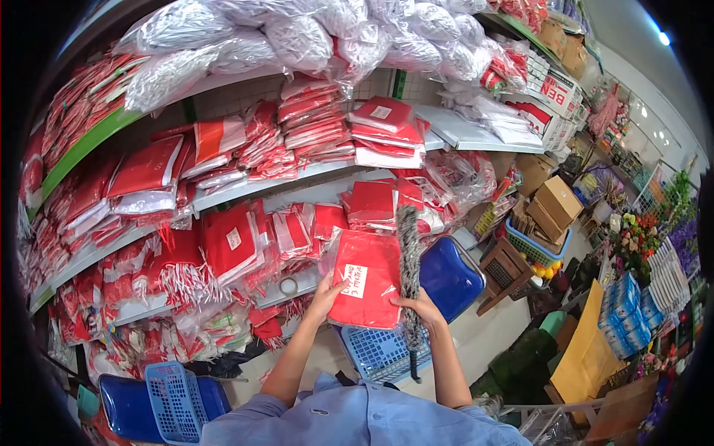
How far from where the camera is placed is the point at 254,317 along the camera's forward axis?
3.520ft

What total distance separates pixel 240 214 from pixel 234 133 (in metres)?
0.41

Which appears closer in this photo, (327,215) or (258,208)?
(258,208)

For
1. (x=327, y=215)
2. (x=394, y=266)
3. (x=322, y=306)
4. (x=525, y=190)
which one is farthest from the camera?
(x=525, y=190)

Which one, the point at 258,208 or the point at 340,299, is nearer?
the point at 340,299

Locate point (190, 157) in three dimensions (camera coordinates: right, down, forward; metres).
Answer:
(-0.438, -0.167, 0.427)

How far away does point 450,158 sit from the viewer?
1313 millimetres

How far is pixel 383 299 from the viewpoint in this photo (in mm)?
489

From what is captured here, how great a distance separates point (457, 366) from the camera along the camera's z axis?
0.39 m

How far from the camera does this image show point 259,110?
1.670ft

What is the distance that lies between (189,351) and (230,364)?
28.7 cm

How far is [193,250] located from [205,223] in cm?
17.8

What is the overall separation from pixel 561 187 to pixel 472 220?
959 millimetres

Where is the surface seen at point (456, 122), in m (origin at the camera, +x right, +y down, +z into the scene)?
(0.439, -0.501, 0.978)

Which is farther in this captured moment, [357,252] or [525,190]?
[525,190]

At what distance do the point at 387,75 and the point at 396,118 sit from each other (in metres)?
0.41

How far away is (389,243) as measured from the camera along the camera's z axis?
1.918 ft

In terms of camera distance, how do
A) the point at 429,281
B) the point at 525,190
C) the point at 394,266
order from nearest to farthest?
the point at 394,266 < the point at 429,281 < the point at 525,190

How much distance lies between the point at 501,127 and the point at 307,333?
1.18 metres

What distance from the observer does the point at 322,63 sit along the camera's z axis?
1.075 feet

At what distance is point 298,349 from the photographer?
384 millimetres

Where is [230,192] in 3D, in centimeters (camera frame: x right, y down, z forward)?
(-34.9, -8.2, 50.8)

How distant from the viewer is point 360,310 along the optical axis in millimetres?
477
